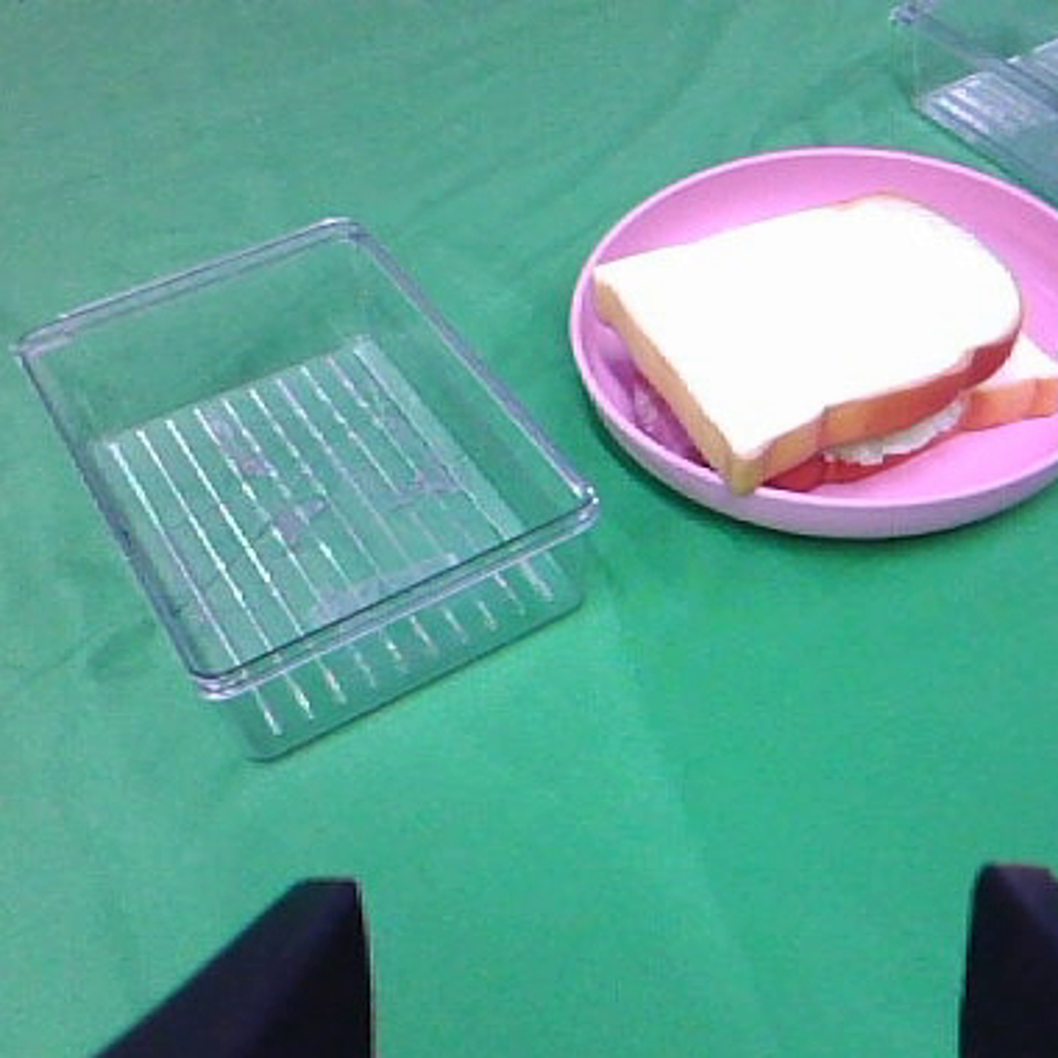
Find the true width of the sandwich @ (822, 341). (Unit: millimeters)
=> Approximately 139 mm.
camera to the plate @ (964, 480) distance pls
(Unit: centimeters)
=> Estimated at 49.1 cm.
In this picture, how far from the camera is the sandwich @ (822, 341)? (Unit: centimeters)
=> 48.2 cm.
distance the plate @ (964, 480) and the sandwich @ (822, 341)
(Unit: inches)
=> It's about 2.8 in.
